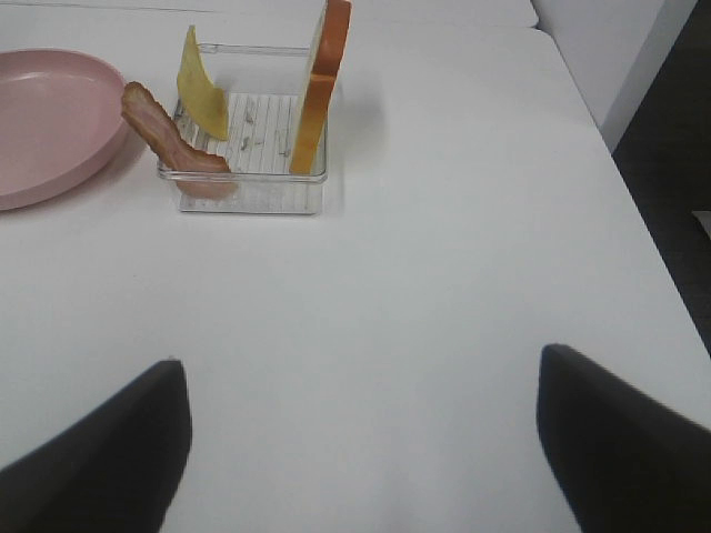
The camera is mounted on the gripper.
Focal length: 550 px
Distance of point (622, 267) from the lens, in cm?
45.2 cm

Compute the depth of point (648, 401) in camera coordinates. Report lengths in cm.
9.3 cm

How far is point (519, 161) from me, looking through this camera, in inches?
20.9 in

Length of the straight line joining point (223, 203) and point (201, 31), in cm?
28.6 cm

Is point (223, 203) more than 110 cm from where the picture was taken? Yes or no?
no

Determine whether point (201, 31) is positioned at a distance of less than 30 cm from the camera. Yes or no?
no

